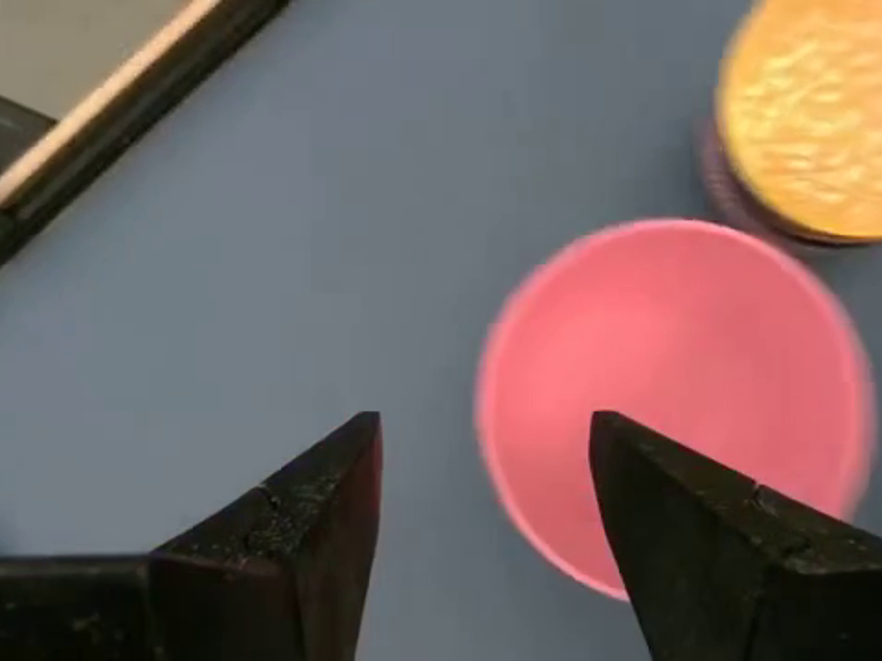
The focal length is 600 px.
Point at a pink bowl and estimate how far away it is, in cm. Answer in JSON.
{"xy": [671, 327], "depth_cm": 27.7}
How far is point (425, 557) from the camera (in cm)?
34.6
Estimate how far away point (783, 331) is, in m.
0.253
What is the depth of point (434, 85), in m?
0.362
